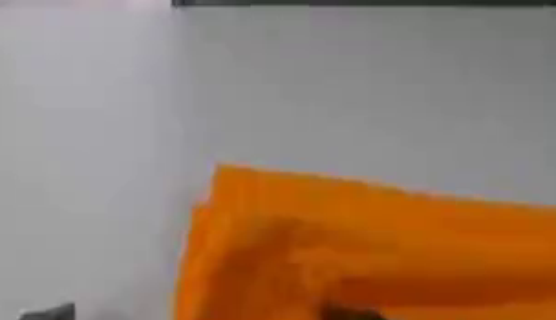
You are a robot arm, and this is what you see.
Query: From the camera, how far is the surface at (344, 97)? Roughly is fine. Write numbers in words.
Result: seventeen inches
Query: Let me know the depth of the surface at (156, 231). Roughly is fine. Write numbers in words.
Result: eleven inches
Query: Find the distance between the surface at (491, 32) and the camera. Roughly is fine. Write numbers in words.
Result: twenty-two inches
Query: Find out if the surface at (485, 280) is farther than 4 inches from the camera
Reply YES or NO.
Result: YES
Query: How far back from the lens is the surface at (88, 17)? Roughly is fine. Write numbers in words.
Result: twenty-one inches
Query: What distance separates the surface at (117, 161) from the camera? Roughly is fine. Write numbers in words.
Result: thirteen inches
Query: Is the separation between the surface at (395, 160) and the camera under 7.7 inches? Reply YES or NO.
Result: NO
